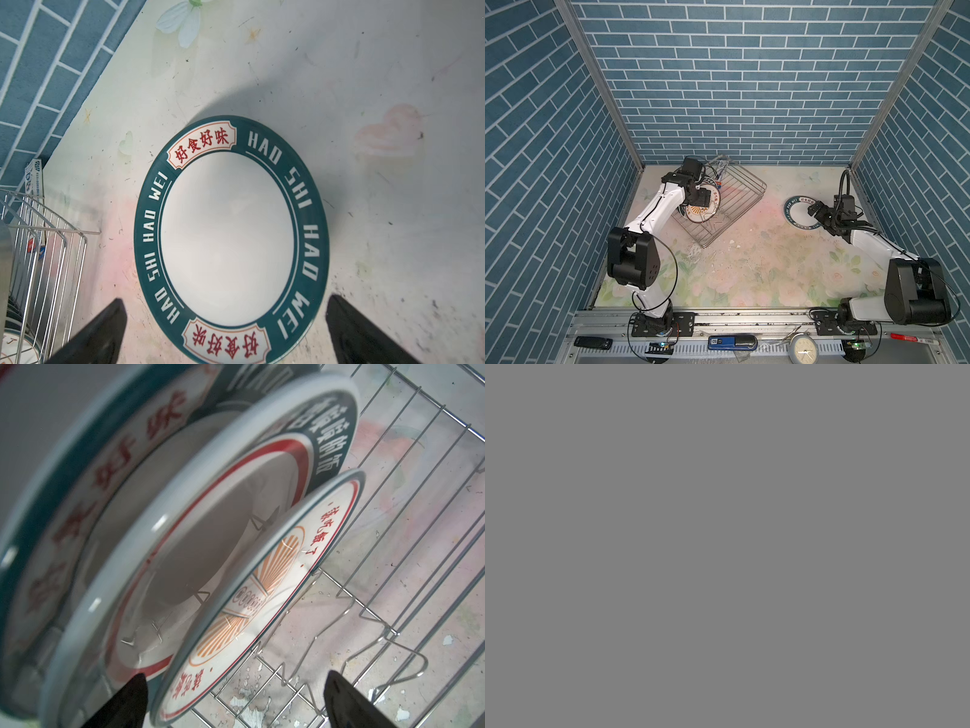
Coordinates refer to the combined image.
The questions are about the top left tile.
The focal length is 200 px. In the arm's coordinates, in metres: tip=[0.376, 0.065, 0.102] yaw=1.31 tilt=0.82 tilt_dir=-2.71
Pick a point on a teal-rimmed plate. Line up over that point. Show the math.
Teal-rimmed plate: at (231, 240)
Spot straight below the gripper: (274, 274)
Offset right in the image ≈ -0.040 m
Offset up in the image ≈ 0.020 m
Image right, in the arm's axes = (cos(yaw), sin(yaw)) = (cos(1.31), sin(1.31)) = (0.258, 0.966)
Image up, in the arm's axes = (-sin(yaw), cos(yaw)) = (-0.966, 0.258)
Move = offset right × image right + offset up × image up = -0.040 × (0.258, 0.966) + 0.020 × (-0.966, 0.258) = (-0.030, -0.033) m
New position = tip + move = (0.376, 0.065) + (-0.030, -0.033) = (0.346, 0.032) m
Length of the move = √((-0.030)² + (-0.033)²) = 0.045 m
Lined up before moving (within 0.02 m)? 0.045 ≥ 0.02, so no
